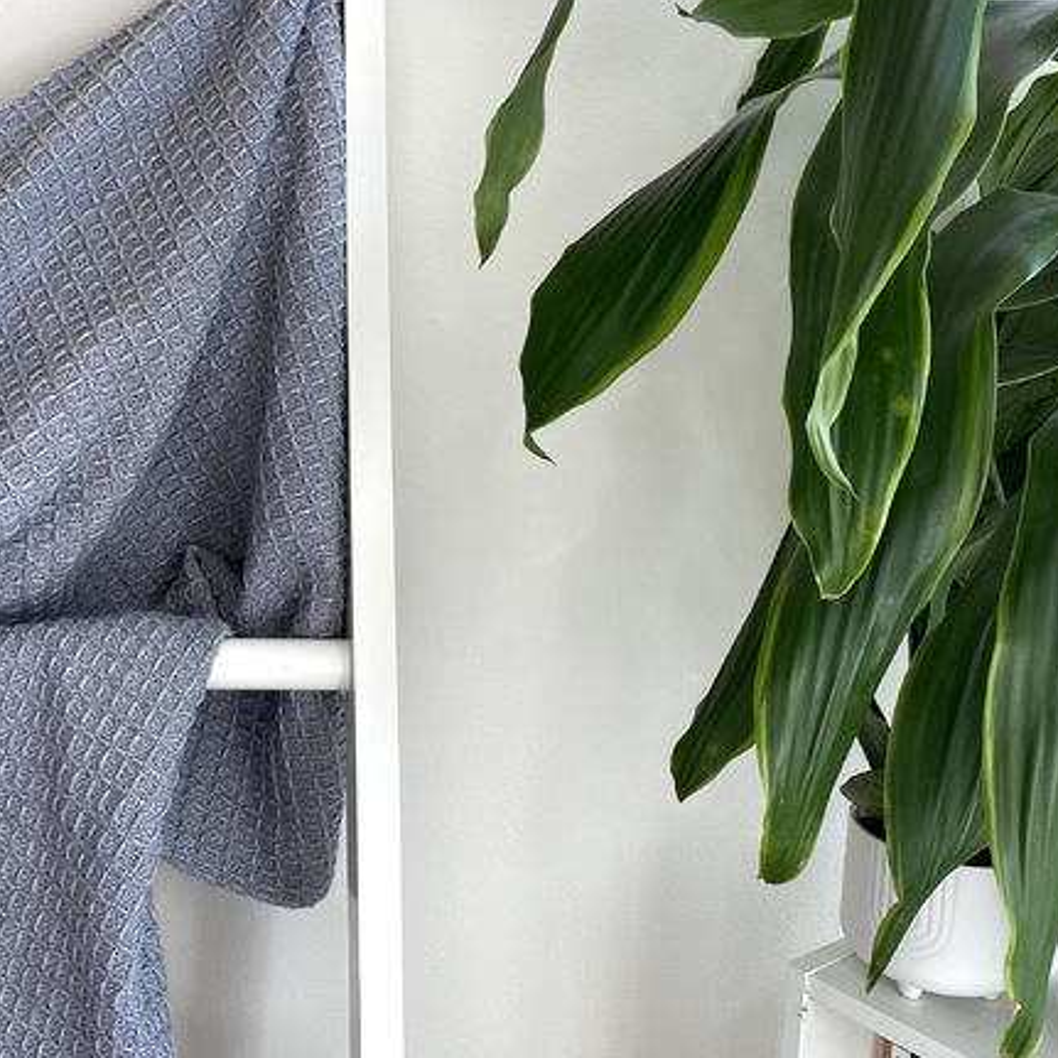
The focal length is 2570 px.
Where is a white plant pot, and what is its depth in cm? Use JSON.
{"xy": [936, 931], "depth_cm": 166.7}
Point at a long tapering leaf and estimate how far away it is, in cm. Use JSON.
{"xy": [934, 15], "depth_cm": 132.3}
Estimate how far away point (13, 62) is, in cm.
190.9
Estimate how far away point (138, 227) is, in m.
1.82
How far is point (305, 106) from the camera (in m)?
1.81
